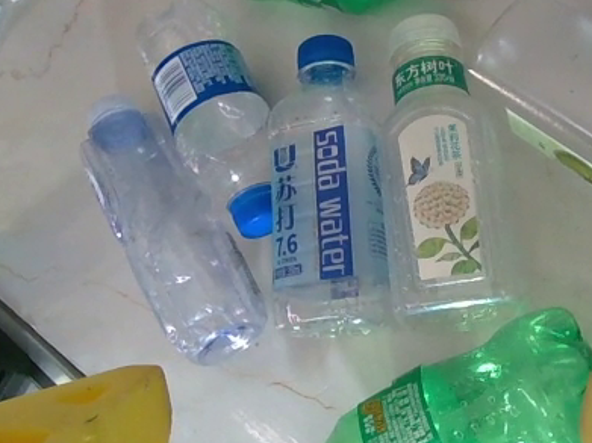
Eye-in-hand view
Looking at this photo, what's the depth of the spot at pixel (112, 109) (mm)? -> 381 mm from the camera.
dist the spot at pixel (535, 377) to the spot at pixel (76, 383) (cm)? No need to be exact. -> The distance is about 19 cm.
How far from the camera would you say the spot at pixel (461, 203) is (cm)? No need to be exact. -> Roughly 25 cm from the viewpoint.
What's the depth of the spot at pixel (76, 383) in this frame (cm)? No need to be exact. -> Roughly 9 cm from the viewpoint.
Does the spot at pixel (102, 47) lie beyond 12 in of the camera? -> yep
